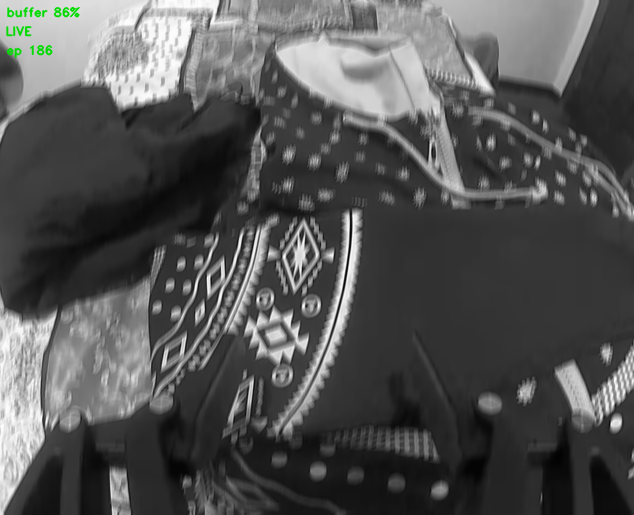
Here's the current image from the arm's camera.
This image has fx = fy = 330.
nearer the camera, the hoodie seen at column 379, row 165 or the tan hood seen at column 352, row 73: The hoodie
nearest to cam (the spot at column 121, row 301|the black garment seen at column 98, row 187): The black garment seen at column 98, row 187
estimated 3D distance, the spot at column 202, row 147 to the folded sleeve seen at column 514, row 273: 24 centimeters
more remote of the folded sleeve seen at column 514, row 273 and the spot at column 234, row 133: The spot at column 234, row 133
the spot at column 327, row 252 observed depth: 21 centimeters
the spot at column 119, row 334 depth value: 24 centimeters
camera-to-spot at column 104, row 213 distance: 21 centimeters
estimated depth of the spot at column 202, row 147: 23 centimeters
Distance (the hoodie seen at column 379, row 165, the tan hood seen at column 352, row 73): 12 centimeters
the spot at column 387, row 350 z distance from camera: 17 centimeters
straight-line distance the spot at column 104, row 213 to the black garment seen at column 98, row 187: 2 centimeters
